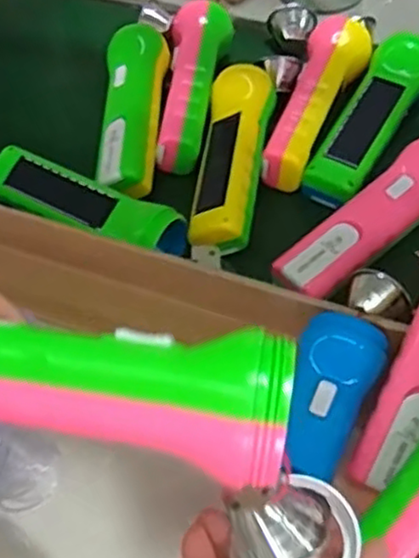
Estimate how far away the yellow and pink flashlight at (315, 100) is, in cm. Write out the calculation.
Edges: (353, 16), (283, 192)
Physical span: about 15.0 cm
Span in the image = sqrt((353 - 283)^2 + (192 - 16)^2) = 189 px
Focal length: about 680 px
Depth = focal length * physical span / span in the image = 680 * 15.0 / 189 = 54.0 cm
